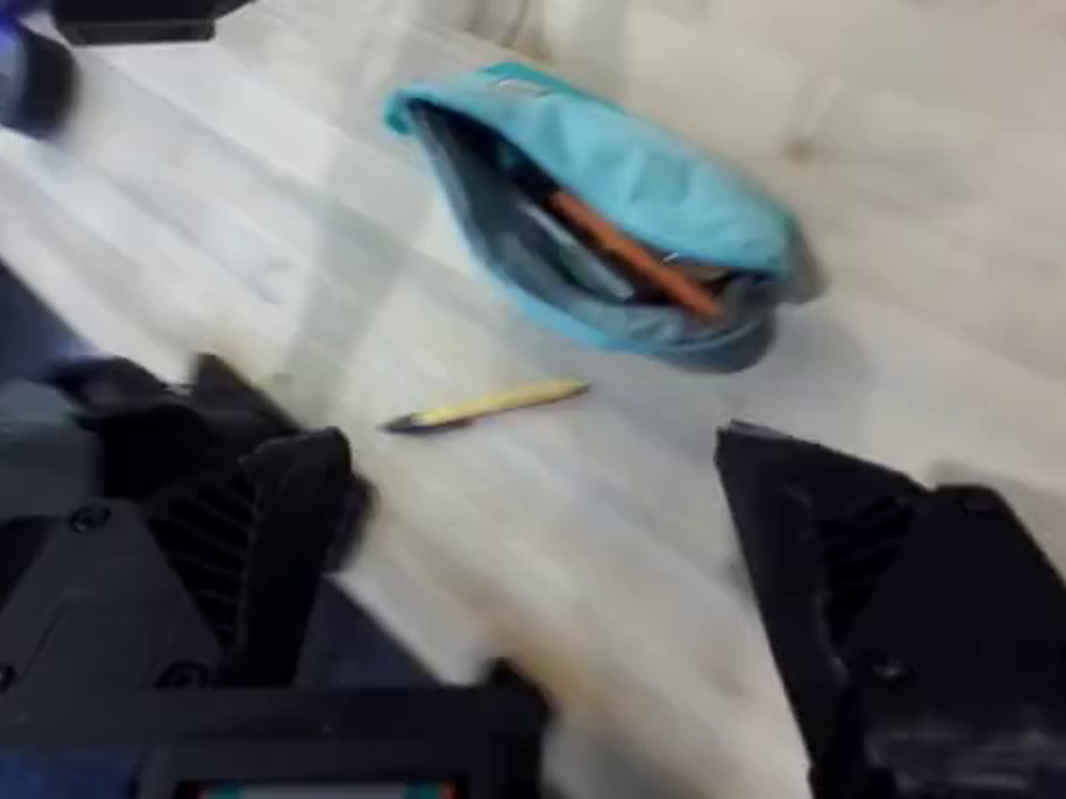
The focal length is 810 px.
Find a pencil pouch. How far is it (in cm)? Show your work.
Location: (520, 140)
Opposite edges: (529, 317), (629, 116)
Size in the image = sqrt((629 - 529)^2 + (317 - 116)^2) = 225 px
Physical size: about 10.5 cm
Depth = focal length * physical size / size in the image = 810 * 10.5 / 225 = 37.8 cm
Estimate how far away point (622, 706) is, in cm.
43.2
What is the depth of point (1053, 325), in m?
0.341
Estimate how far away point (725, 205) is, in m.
0.353
